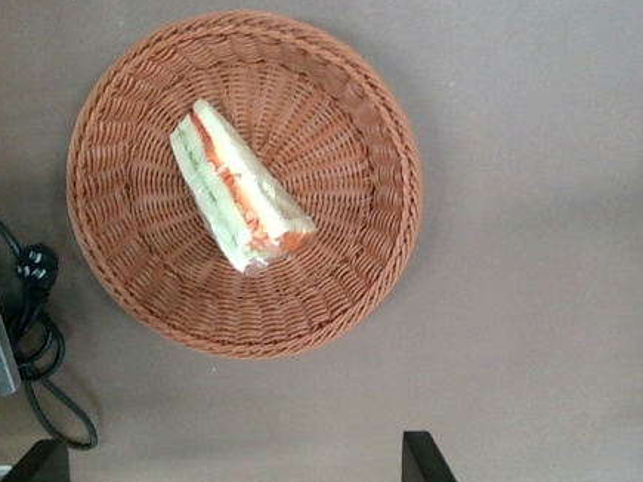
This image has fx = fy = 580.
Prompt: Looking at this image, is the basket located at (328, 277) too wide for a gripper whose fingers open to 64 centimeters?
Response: No

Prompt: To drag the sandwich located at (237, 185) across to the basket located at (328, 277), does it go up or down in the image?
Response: down

